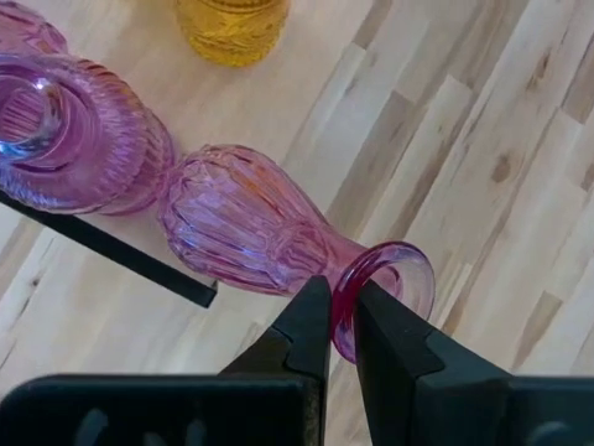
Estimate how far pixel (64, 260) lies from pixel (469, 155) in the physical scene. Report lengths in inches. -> Around 16.6 in
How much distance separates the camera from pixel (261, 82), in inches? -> Around 9.9 in
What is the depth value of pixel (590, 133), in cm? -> Around 46.3 cm
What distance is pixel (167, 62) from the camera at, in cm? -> Around 24.2 cm
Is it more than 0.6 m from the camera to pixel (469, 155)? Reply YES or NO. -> NO
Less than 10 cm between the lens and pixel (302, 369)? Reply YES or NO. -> YES
